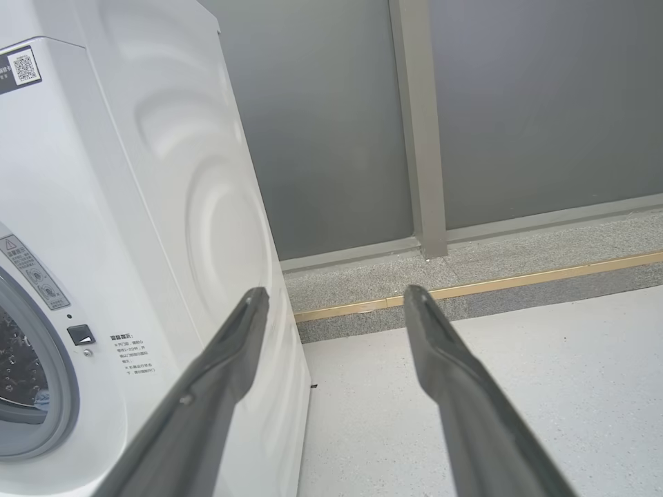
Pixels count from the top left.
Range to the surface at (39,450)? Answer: 42.8 cm
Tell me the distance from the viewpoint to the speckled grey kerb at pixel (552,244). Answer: 118.6 cm
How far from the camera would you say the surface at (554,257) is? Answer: 111.6 cm
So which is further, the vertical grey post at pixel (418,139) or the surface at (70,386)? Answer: the vertical grey post at pixel (418,139)
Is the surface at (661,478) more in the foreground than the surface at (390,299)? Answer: yes
